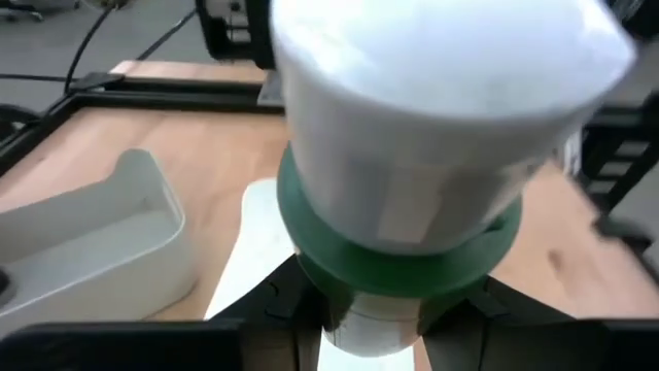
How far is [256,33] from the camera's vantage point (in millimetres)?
165

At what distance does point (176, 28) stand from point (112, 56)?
1.877ft

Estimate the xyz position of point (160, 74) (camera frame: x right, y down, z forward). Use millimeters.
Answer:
(-305, -202, 586)

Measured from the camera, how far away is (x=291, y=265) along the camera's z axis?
0.273 feet

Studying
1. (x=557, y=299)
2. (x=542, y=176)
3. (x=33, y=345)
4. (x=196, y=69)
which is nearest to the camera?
(x=33, y=345)

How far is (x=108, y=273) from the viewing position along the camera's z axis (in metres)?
0.224

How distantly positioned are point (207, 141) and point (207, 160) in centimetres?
4.3

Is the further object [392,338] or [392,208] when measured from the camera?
[392,338]

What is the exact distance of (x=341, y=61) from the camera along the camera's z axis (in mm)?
35

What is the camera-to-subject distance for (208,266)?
0.320 meters

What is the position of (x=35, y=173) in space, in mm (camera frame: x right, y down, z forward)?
(-362, -19, 402)

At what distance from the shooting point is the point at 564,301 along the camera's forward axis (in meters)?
0.309

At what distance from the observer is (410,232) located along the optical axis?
0.170ft

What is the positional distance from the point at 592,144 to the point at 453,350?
636mm

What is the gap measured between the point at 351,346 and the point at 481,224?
56 millimetres

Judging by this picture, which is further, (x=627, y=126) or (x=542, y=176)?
(x=627, y=126)

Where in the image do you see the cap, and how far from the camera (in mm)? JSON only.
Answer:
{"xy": [443, 93], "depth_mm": 35}

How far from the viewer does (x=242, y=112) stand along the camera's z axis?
20.65 inches
